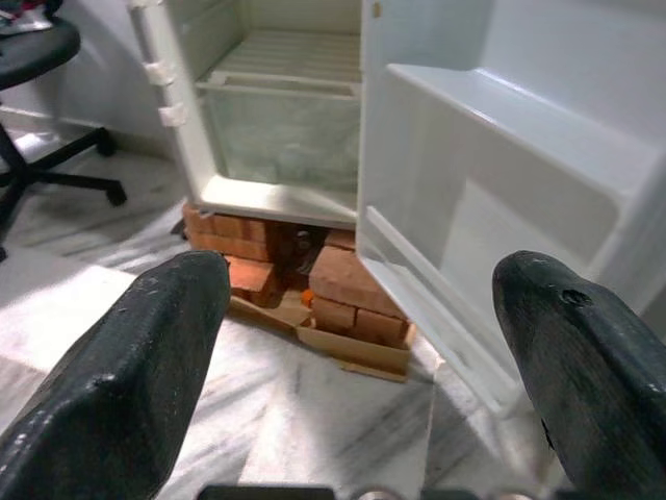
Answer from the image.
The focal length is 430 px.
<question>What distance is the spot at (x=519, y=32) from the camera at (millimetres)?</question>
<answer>382 mm</answer>
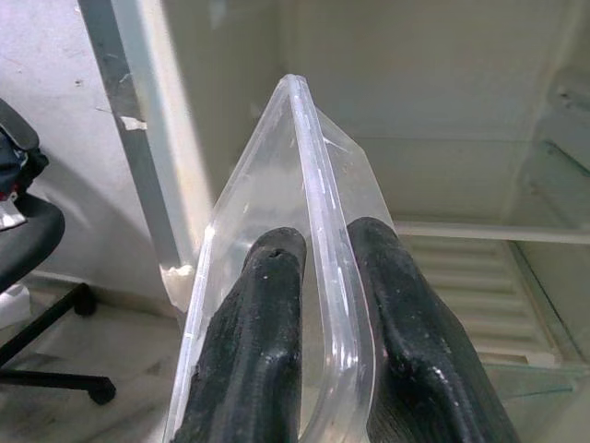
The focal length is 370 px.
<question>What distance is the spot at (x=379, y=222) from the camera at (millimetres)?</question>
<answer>89 mm</answer>
